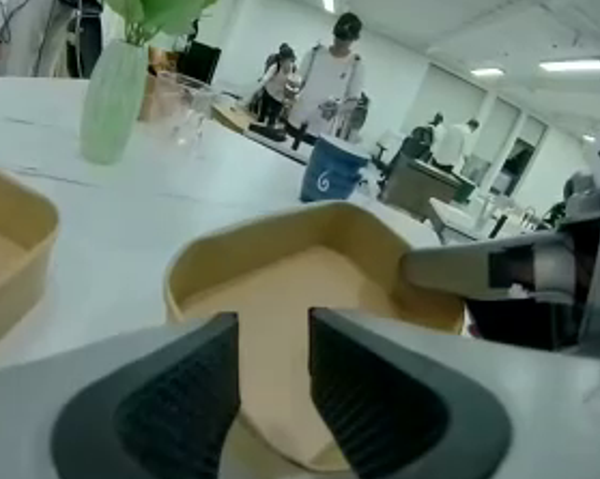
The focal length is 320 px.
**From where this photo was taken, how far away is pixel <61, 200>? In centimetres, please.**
22.1 cm.

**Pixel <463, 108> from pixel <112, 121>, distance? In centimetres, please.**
578.5 cm.

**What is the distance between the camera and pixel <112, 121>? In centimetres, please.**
26.5 cm.

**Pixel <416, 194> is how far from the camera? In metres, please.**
4.138 m.

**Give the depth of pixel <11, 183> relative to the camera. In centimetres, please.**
14.8 cm.

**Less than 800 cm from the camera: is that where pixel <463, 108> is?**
Yes.

